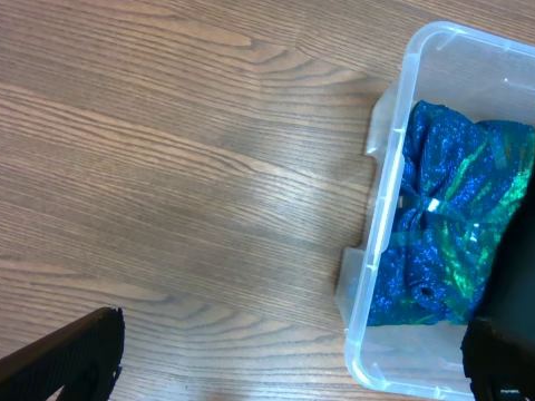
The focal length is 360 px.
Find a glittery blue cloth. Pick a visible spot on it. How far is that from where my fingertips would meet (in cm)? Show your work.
Where the fingertips would meet: at (293, 329), depth ~ 9.5 cm
Glittery blue cloth: at (469, 159), depth ~ 33.1 cm
Forward = object depth - fingertip depth = 33.1 - 9.5 = 23.6 cm
Right of the fingertips ~ 16.0 cm
Down from the fingertips ~ -7.2 cm
Distance = sqrt(forward**2 + right**2 + down**2) = sqrt(23.6**2 + 16.0**2 + (-7.2)**2) = 29.4 cm
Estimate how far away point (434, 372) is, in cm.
28.9
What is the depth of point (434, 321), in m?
0.353
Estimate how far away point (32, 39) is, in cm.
36.3
